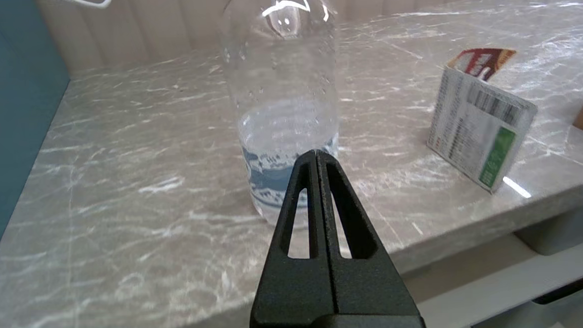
Camera-to-pixel 136,13 range (cm)? Number only.
Answer:
52.0
From the bottle at 282,90, how far is the card at 482,125 (cm)? Number only.
Answer:
17.2
Which one's further back, the card at 482,125 or the bottle at 282,90?
Answer:
card
How far back from the lens is pixel 125,211 (cm)? Number only.
Answer:
28.2
